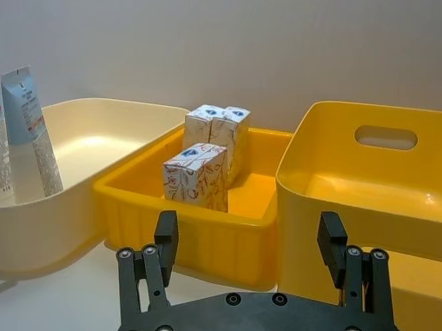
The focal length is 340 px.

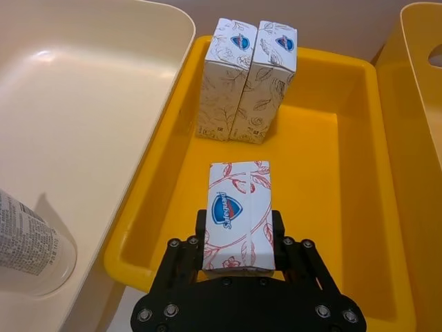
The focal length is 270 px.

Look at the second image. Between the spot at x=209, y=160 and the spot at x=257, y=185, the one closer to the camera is the spot at x=257, y=185.
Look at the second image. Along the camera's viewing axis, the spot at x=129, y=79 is 34 cm out.
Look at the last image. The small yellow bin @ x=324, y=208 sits 26 cm from the camera.
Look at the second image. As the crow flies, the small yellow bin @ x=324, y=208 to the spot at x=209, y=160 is 12 cm.
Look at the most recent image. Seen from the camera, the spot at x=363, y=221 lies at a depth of 21 cm.
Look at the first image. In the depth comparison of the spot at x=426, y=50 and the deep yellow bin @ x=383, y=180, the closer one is the spot at x=426, y=50.
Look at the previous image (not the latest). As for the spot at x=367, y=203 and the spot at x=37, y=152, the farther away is the spot at x=367, y=203.
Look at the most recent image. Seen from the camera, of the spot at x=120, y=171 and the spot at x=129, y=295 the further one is the spot at x=120, y=171.
